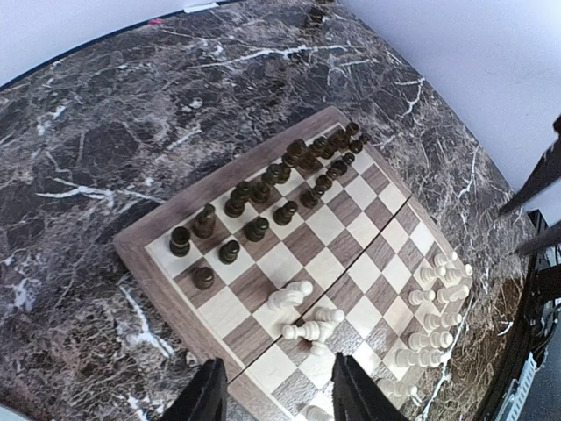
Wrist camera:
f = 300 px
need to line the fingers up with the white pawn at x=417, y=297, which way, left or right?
right

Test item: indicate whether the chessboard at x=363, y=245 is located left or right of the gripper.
right

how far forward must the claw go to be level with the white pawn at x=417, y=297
15.0 cm

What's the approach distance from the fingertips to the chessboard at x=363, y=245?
18.3 cm

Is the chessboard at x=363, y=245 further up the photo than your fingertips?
yes

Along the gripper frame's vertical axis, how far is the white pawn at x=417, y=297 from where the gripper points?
down by 10.1 cm

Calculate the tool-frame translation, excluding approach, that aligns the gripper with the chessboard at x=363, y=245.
right by 8.4 cm, then down by 5.8 cm

